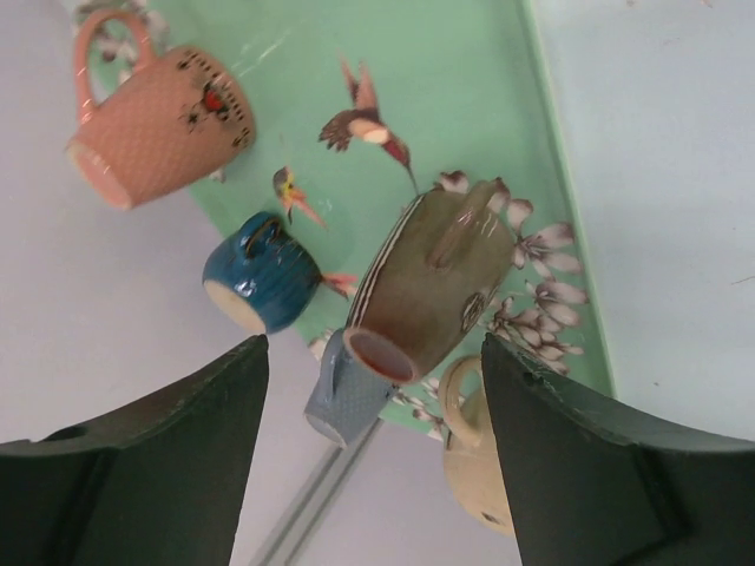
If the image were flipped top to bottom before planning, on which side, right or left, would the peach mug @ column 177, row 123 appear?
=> left
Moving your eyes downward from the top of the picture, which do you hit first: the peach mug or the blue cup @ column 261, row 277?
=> the peach mug
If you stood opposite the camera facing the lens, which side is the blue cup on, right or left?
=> right
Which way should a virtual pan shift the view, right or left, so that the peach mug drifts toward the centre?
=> left
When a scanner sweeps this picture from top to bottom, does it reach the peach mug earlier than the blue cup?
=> yes
